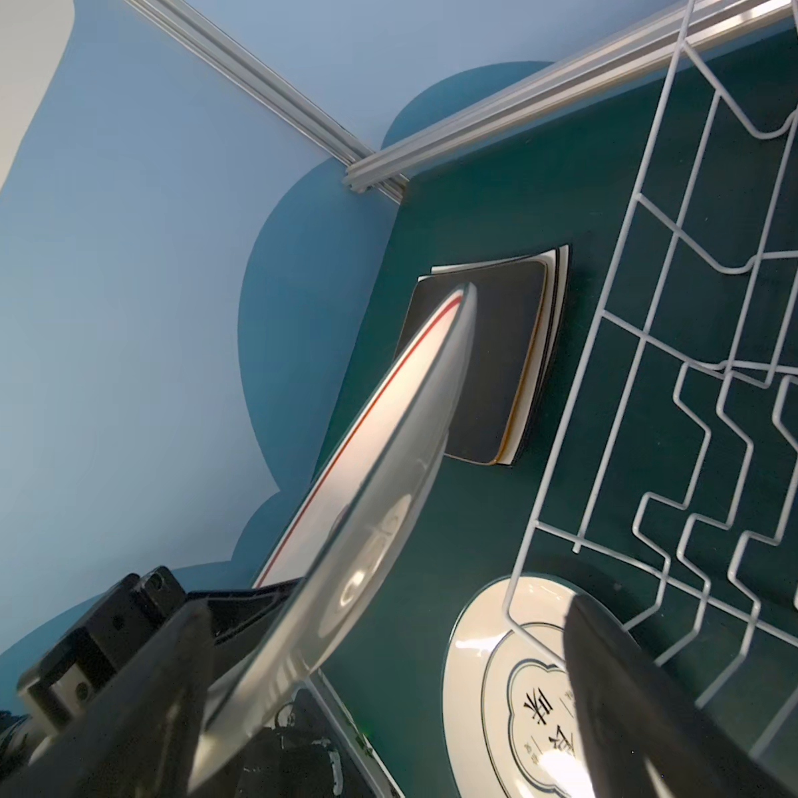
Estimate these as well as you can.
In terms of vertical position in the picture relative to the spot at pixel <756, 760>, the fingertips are further up.
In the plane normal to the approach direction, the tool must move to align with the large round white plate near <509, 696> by 0.114 metres to the right and 0.317 metres down.
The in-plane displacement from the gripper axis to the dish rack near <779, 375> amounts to 0.273 metres to the right and 0.053 metres down.
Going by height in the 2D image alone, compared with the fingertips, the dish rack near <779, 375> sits higher.
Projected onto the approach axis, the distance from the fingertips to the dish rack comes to 0.200 metres.
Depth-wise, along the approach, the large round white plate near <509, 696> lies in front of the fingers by 0.156 metres.
